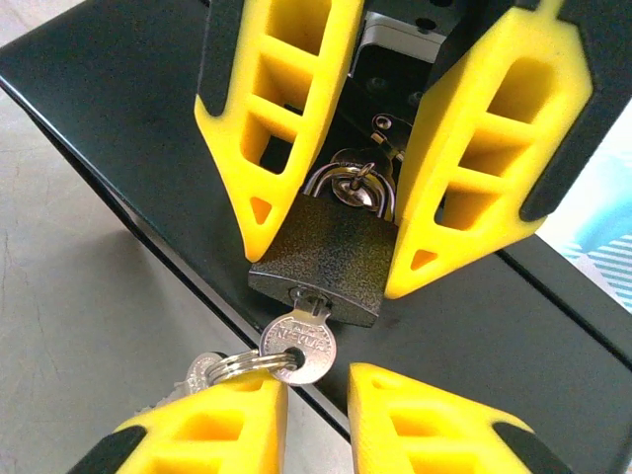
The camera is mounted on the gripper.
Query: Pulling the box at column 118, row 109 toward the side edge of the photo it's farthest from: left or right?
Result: right
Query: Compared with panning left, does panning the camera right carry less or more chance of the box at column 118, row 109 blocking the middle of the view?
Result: less
